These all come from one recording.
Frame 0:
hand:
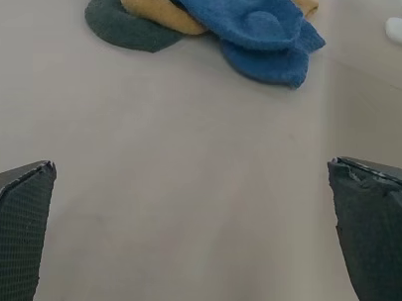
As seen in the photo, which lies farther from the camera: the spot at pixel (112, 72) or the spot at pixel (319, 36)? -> The spot at pixel (319, 36)
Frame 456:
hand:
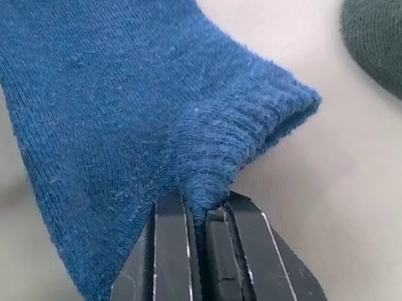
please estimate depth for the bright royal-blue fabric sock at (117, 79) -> 11.8 cm
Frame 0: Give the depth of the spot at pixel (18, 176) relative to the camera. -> 7.9 cm
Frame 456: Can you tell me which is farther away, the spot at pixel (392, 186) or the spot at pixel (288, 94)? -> The spot at pixel (392, 186)
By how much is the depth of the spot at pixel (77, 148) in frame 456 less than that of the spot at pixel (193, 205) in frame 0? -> 8.6 cm
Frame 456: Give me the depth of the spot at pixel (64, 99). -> 11.1 cm
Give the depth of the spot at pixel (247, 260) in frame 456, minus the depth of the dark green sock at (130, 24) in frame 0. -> -20.0 cm
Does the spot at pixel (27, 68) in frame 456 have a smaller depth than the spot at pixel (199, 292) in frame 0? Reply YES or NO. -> YES
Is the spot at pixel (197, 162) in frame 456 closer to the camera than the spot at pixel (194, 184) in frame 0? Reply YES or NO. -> YES
